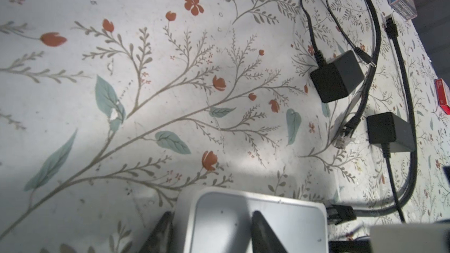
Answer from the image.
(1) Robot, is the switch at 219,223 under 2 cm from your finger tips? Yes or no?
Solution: Yes.
